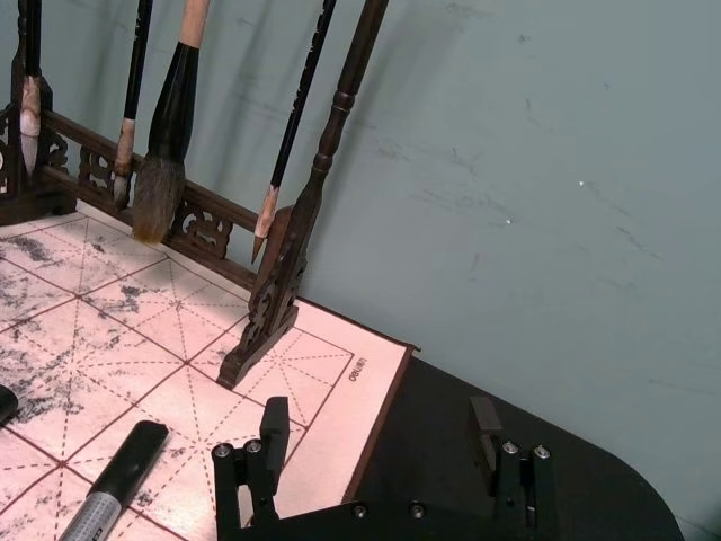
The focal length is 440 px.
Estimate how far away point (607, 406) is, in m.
0.41
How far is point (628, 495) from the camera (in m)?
0.36
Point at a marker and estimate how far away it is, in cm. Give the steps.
Location: (114, 488)
Endpoints: (99, 474), (133, 497)
Apparent size = √((133 − 99)² + (497 − 474)²) = 41 px
True size ≈ 2.0 cm
Depth = focal length × true size ÷ apparent size = 440 × 2.0 ÷ 41 = 21.5 cm
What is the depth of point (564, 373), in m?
0.41
